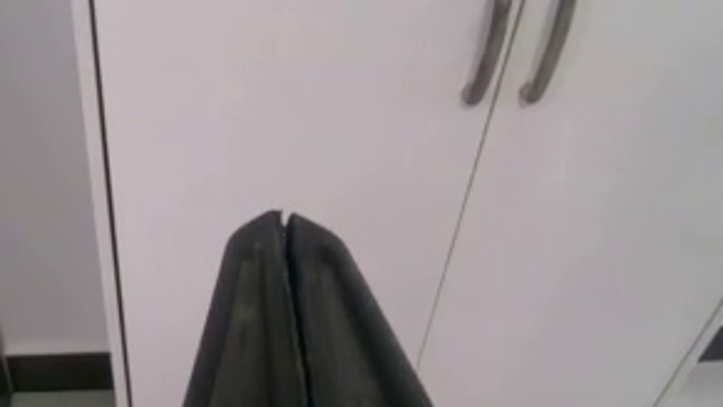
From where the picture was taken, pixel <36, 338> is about 88.0 centimetres away.
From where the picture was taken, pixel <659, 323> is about 66.1 centimetres away.
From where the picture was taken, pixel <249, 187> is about 49.5 centimetres away.
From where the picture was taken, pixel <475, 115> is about 49.8 centimetres away.
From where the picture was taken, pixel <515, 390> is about 68.3 centimetres away.
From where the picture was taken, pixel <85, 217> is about 78.8 centimetres away.
